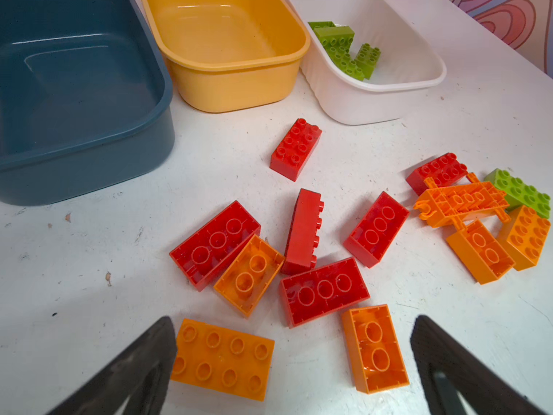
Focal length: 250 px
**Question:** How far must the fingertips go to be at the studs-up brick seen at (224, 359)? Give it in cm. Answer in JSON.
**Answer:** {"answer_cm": 9.2}

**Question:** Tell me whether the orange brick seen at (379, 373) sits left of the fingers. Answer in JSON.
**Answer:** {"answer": false}

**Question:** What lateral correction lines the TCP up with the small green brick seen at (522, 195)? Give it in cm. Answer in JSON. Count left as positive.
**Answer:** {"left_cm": -26.8}

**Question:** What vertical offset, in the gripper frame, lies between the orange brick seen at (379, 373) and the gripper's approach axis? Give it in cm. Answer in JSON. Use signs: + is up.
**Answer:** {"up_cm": -9.5}

